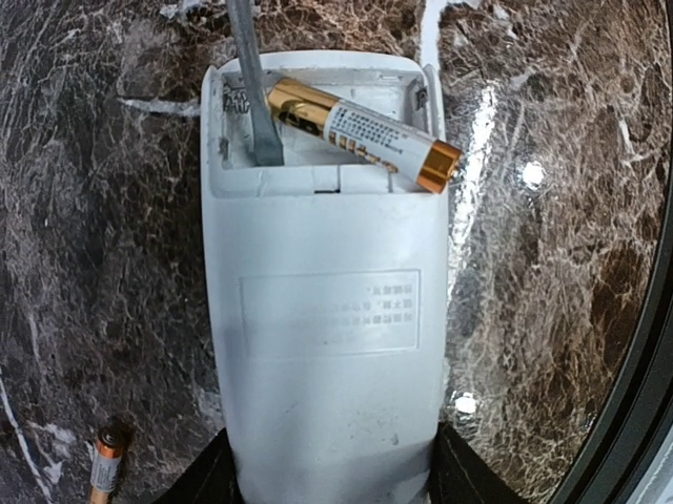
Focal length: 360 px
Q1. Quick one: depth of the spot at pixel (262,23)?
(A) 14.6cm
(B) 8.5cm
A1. B

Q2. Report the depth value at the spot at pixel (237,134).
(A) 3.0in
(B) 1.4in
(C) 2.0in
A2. A

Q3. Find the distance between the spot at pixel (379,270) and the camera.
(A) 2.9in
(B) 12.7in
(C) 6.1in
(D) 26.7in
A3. A

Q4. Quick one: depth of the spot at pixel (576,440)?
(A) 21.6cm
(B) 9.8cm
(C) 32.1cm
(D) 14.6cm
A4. B

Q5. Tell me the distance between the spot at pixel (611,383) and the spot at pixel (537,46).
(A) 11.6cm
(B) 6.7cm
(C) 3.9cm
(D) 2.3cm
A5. A

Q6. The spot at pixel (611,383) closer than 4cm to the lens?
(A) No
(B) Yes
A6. A

